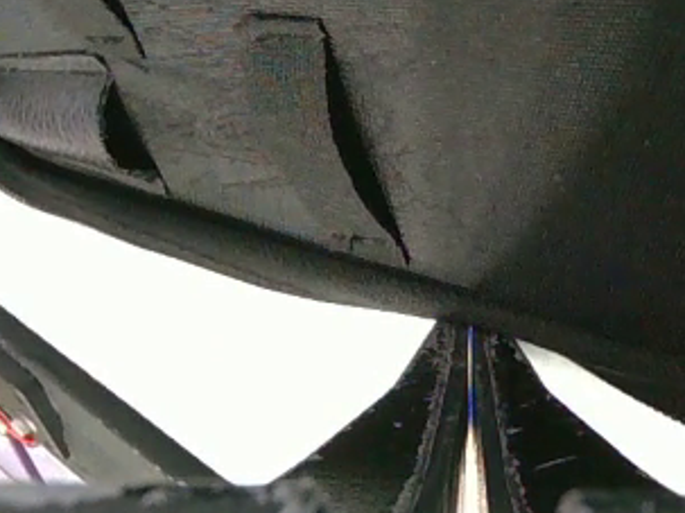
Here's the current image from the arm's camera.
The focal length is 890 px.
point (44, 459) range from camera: 57 cm
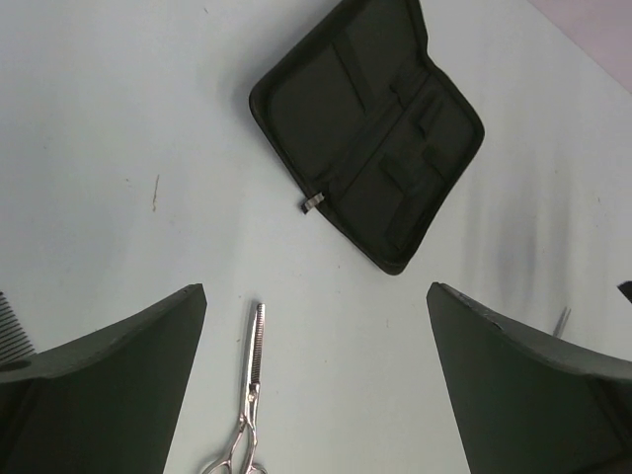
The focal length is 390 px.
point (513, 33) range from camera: 51 cm
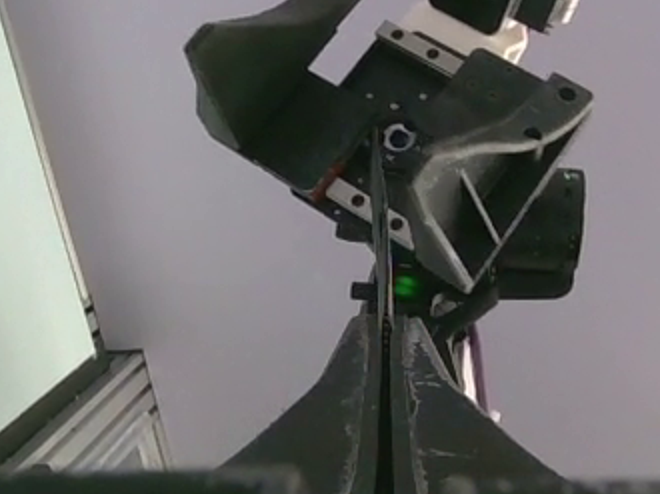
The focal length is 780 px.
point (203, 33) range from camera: 28 cm
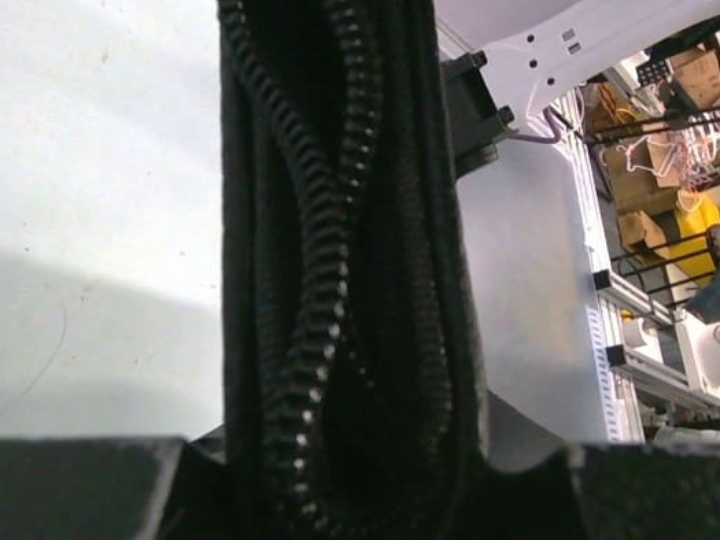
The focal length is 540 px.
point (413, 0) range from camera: 8 cm
